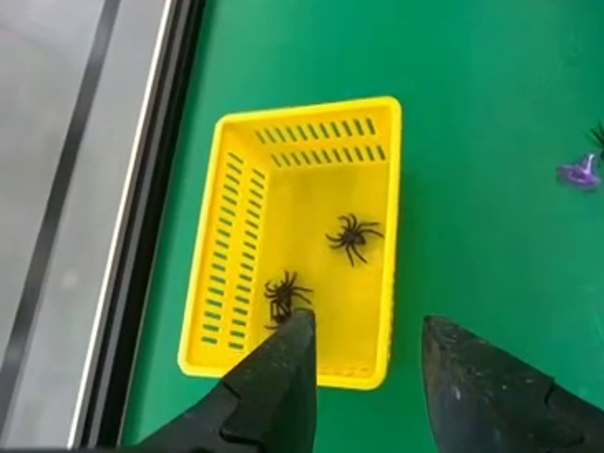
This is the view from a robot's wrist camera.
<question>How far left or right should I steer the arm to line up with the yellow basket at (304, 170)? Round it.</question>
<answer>Left: 0.02 m.</answer>
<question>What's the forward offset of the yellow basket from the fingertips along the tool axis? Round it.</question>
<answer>About 0.25 m.</answer>
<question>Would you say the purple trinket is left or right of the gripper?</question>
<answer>Right.</answer>
